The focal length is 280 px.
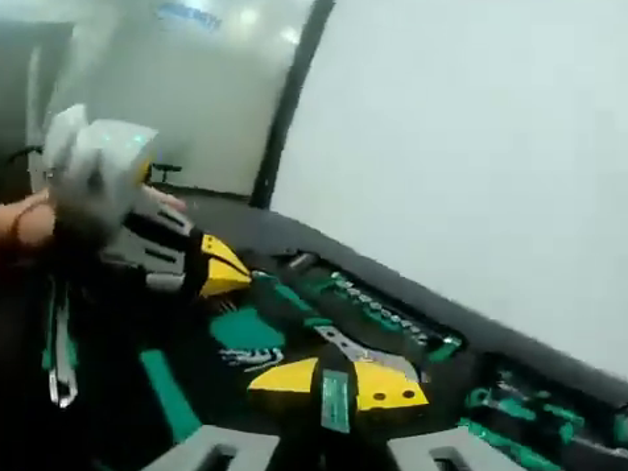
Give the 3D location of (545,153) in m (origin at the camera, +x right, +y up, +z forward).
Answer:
(0.414, 0.150, 0.359)

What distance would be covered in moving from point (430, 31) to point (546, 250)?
1.884 feet

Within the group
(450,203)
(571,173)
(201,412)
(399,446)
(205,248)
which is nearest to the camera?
(399,446)

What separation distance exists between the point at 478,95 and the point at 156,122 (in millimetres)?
793

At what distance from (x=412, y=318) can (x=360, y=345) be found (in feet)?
0.35

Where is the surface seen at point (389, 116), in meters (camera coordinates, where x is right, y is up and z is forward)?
(0.178, 0.286, 0.610)

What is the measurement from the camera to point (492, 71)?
1.371 feet

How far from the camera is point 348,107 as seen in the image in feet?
2.30

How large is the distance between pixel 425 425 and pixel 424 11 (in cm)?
83.1

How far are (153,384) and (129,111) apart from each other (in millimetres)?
737

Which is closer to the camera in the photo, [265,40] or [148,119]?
[148,119]

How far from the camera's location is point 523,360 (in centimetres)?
25.3

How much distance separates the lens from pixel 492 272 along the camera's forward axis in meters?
0.44

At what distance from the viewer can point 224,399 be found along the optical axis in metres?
0.12

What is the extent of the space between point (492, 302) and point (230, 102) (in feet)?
2.81

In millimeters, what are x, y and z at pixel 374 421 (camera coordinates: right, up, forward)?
(16, -54, 66)

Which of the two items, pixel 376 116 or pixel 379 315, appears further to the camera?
pixel 376 116

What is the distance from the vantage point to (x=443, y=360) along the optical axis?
0.21m

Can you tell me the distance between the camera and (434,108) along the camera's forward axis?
524mm

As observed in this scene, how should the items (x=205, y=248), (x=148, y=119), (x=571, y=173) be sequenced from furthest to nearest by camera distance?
(x=148, y=119), (x=571, y=173), (x=205, y=248)

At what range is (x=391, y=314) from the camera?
28.6cm

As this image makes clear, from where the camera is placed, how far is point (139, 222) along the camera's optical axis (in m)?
0.19

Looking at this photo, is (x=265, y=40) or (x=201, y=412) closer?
(x=201, y=412)
